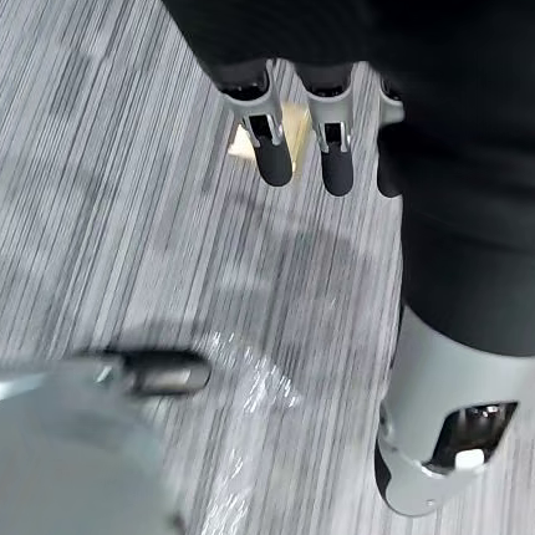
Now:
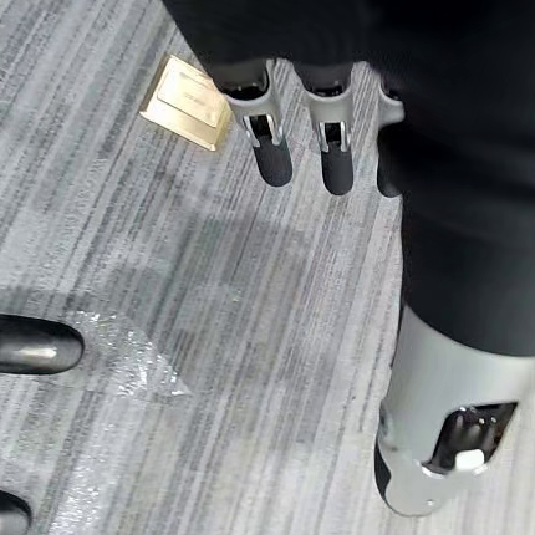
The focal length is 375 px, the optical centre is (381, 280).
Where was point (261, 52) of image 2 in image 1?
on the gripper
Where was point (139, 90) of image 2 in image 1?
[225, 128]
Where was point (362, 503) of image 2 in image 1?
[480, 502]
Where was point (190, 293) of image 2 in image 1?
[292, 307]
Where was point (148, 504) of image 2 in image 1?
[280, 511]
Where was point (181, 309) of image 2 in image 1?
[286, 324]
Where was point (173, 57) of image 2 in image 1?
hidden
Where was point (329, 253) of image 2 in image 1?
hidden
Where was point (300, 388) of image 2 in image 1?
hidden
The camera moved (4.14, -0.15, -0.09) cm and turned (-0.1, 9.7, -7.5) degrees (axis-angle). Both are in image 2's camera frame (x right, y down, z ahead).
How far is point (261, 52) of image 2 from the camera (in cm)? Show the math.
Match in image 1: it moves with the camera, so can't triangulate
Depth by eye: about 7.7 cm
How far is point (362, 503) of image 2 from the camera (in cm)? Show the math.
Match in image 1: (480, 502)
Lens distortion: small
Corrected for the turn = (480, 502) rotated by (0.1, -9.7, 7.5) degrees = (386, 503)
Disparity in x = 386 - 362 = 24 px
Pixels from centre = 386 - 381 = 5 px
Depth = (focal length * move right - pixels from centre * move ahead) / disparity = (375 * 4.14 - 5 * (-0.09)) / 24 = (1552.5 - (-0.45)) / 24 = 1552.95 / 24 = 64.7 cm
